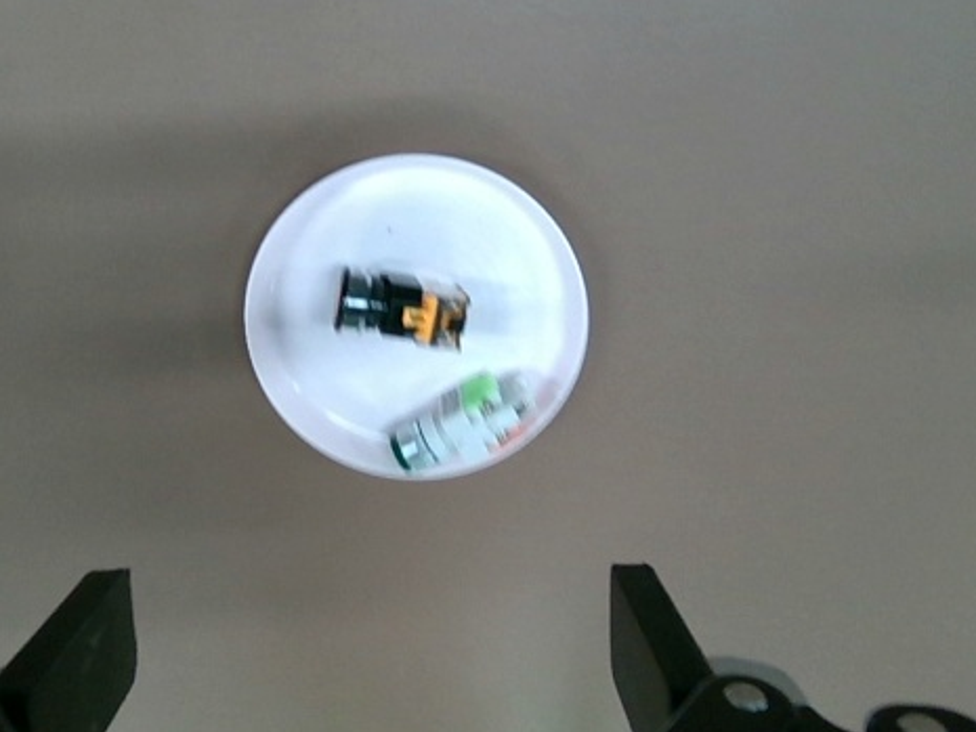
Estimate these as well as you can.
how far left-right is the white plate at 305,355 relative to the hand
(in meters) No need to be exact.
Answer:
Left by 0.05 meters.
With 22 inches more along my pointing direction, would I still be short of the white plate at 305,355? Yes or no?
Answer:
No.
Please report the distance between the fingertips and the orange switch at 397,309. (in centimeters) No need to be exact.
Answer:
~26 centimeters.
